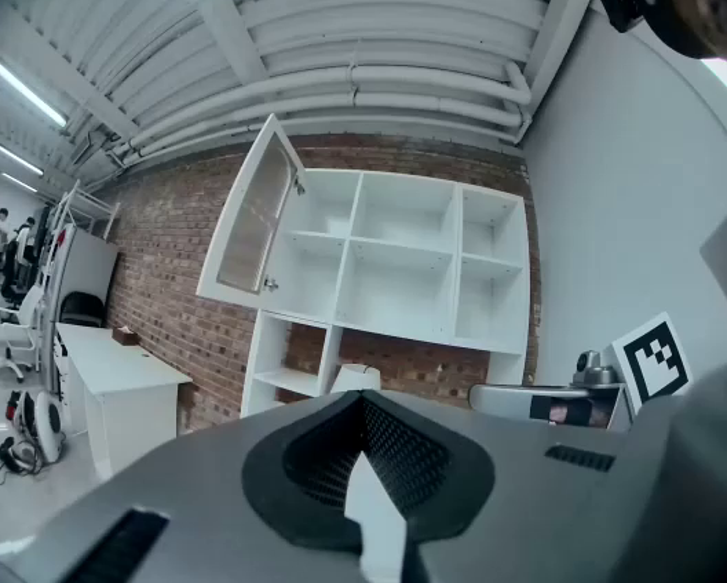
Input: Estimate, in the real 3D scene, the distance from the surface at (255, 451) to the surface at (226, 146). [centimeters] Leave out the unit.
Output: 220.0
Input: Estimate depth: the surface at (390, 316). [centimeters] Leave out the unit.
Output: 93.1
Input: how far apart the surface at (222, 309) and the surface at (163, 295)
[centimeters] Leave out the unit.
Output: 62.3
